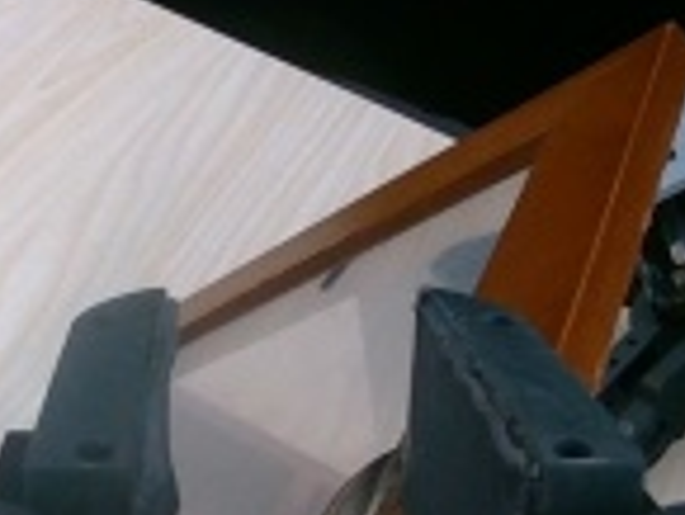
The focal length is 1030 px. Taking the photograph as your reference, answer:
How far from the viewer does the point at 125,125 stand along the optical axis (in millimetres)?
498

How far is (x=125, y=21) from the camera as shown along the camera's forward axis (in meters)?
0.562

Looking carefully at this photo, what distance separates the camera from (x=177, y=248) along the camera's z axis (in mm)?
446

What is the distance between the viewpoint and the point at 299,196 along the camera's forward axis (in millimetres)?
497

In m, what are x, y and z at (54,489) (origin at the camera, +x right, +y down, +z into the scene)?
(-0.021, 0.017, 0.073)

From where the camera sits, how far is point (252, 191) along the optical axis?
48.9cm

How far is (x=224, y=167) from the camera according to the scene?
1.629ft

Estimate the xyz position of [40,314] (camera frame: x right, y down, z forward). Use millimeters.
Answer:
(-121, 22, 396)

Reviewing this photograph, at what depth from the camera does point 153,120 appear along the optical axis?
507 mm

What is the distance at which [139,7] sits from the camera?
1.885 feet

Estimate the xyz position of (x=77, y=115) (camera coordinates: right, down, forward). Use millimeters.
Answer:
(-129, -69, 492)

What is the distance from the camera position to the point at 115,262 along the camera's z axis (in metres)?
0.430
